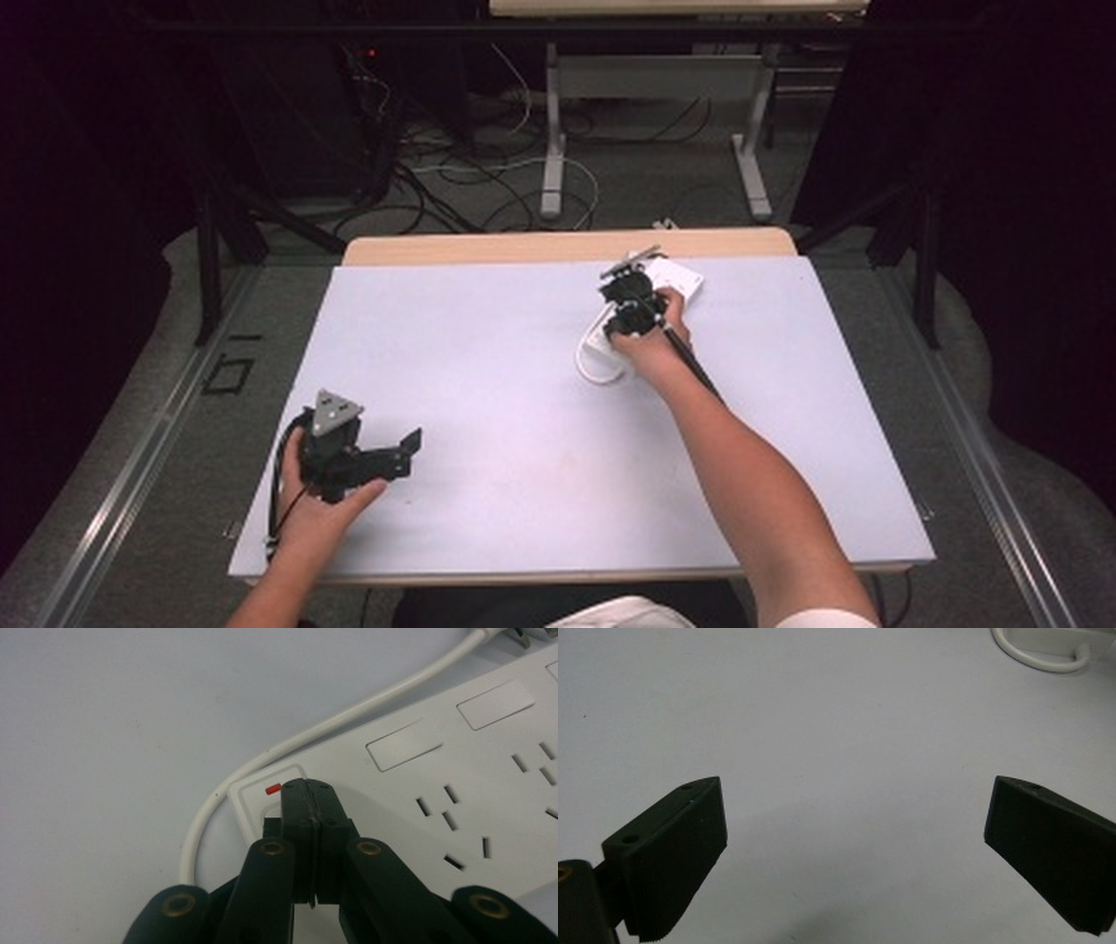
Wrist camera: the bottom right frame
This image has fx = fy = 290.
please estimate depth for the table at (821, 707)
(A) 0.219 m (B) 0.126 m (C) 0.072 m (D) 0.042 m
(A) 0.219 m
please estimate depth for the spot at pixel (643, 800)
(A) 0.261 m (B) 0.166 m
(B) 0.166 m
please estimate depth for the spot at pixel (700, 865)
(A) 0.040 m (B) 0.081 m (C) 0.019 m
(B) 0.081 m
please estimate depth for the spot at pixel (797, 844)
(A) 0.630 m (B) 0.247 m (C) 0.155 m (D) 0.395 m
(C) 0.155 m
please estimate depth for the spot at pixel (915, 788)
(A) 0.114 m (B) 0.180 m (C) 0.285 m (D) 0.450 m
(B) 0.180 m
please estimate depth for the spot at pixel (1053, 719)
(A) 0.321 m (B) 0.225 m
(B) 0.225 m
